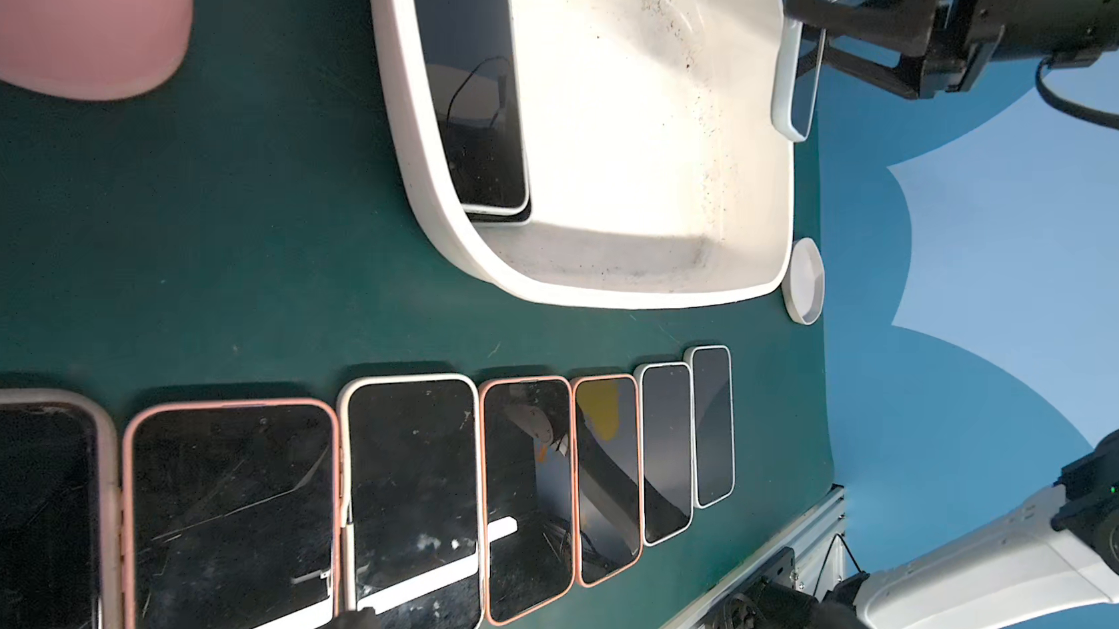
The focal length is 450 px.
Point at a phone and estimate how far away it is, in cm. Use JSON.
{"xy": [407, 419], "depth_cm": 24.6}
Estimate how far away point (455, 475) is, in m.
0.265
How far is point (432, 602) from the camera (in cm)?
25.6
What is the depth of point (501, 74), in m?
0.268
